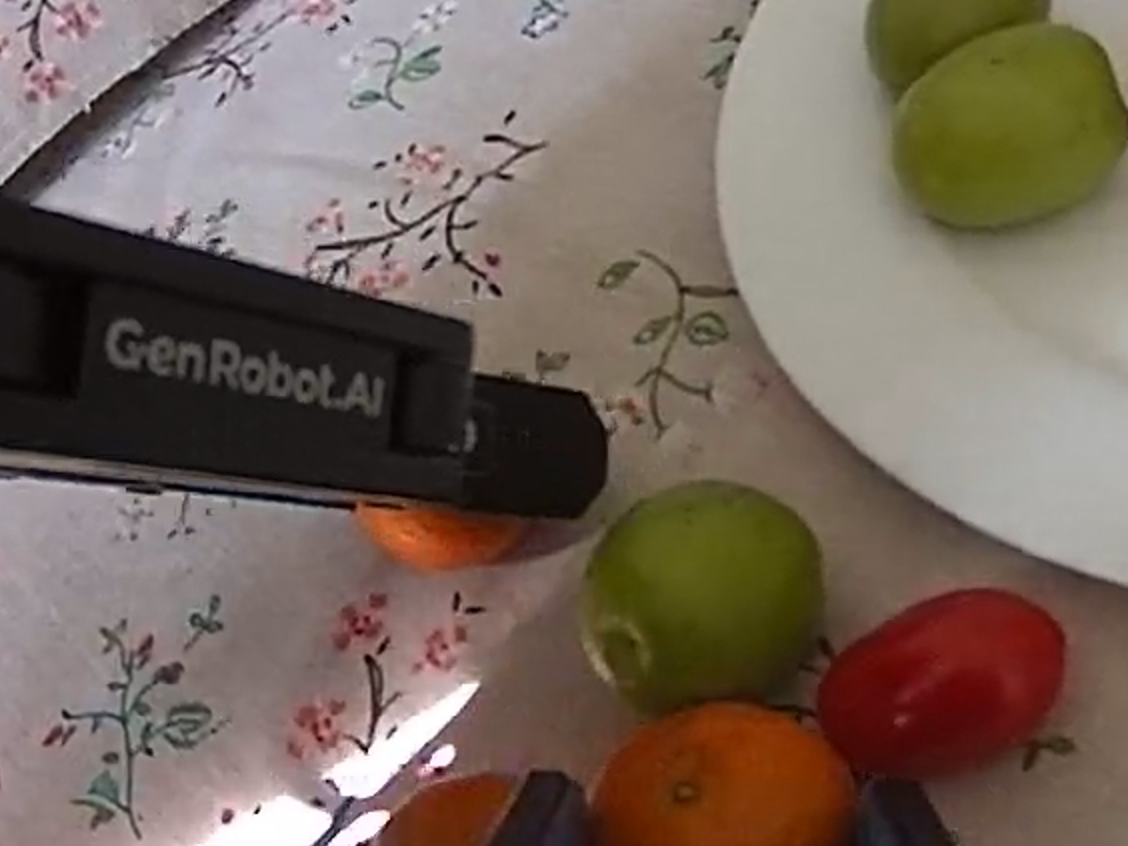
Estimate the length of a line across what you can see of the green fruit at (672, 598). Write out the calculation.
Physical size ≈ 3.2 cm
Endpoints: (578, 611), (824, 579)
Size in pixels = √((824 − 578)² + (611 − 579)²) = 248 px
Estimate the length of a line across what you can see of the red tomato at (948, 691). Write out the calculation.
Physical size ≈ 2.1 cm
Endpoints: (907, 608), (985, 764)
Size in pixels = √((985 − 907)² + (764 − 608)²) = 174 px
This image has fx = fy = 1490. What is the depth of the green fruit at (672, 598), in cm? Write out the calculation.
Depth = focal length × physical size ÷ size in pixels = 1490 × 3.2 ÷ 248 = 19.2 cm
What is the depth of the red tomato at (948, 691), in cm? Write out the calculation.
Depth = focal length × physical size ÷ size in pixels = 1490 × 2.1 ÷ 174 = 18.0 cm
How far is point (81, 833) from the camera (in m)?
0.23
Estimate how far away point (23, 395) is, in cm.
10.3
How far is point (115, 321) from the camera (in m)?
0.11
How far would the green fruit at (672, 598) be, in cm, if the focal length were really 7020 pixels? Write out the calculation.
Depth = focal length × physical size ÷ size in pixels = 7020 × 3.2 ÷ 248 = 90.6 cm
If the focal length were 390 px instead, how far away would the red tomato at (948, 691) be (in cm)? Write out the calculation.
Depth = focal length × physical size ÷ size in pixels = 390 × 2.1 ÷ 174 = 4.7 cm
